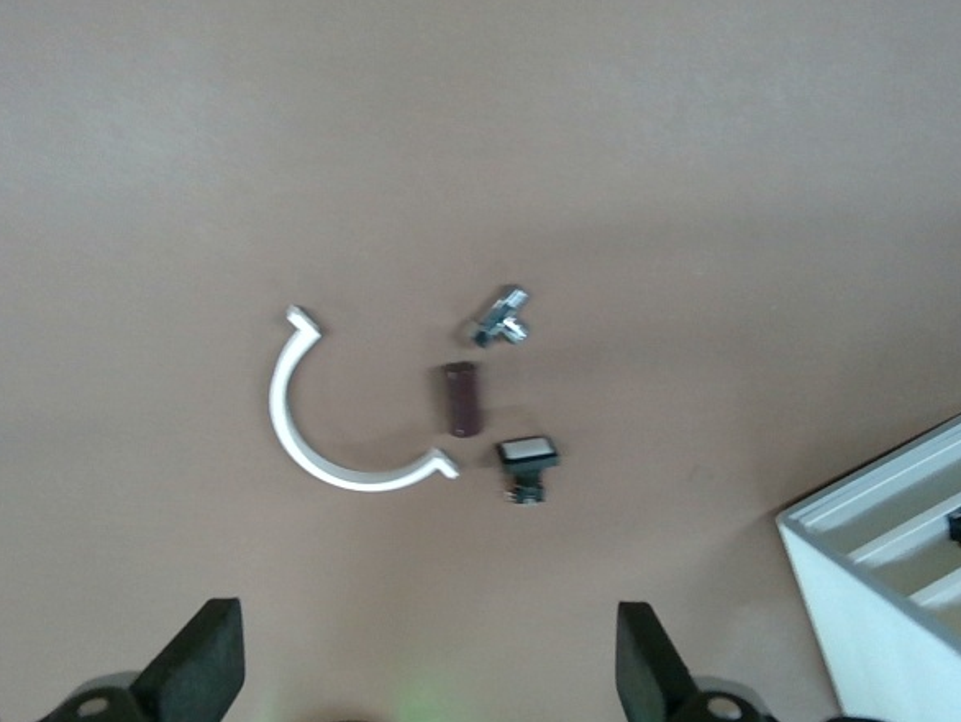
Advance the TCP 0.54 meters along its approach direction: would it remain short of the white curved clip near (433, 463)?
No.
